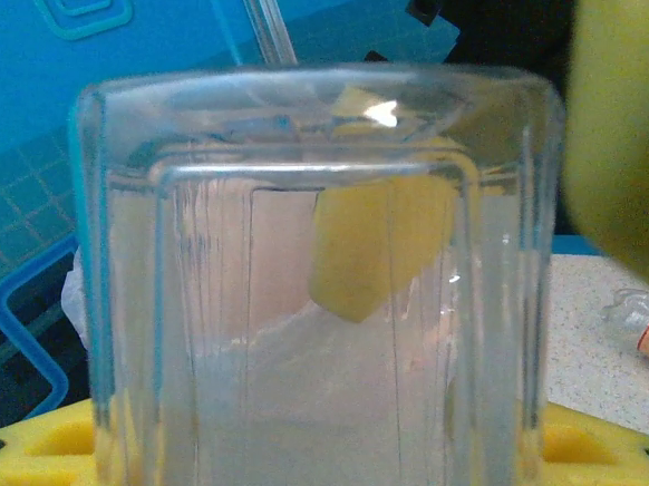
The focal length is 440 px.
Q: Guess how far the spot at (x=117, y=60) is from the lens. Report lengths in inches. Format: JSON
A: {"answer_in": 20.8}
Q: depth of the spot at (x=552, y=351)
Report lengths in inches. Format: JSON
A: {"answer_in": 20.1}
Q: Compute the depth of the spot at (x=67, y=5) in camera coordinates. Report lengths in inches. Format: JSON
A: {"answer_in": 18.9}
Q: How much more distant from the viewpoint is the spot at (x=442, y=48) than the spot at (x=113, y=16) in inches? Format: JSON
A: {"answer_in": 3.8}
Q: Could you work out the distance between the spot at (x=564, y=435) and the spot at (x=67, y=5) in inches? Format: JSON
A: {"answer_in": 23.9}
